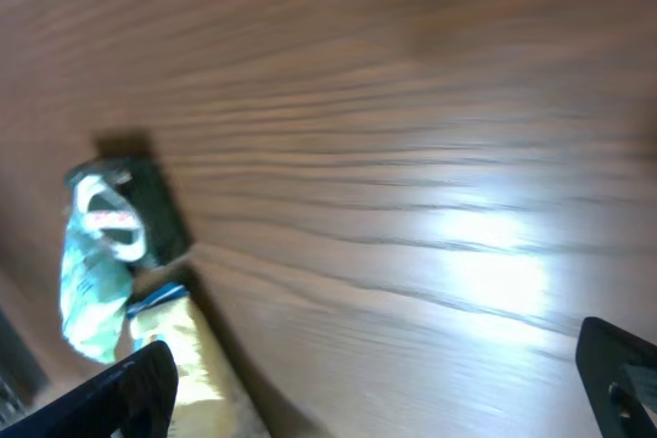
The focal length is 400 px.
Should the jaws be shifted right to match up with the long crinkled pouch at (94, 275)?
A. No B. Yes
A
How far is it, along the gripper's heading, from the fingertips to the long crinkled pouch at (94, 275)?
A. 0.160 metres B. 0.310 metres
A
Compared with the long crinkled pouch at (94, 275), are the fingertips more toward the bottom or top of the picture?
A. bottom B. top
A
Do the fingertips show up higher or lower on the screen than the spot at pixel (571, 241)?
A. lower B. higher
A
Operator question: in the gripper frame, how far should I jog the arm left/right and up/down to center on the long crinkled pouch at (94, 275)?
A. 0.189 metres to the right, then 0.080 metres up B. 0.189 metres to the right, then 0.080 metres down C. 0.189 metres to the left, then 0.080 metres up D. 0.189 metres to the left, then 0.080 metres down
D
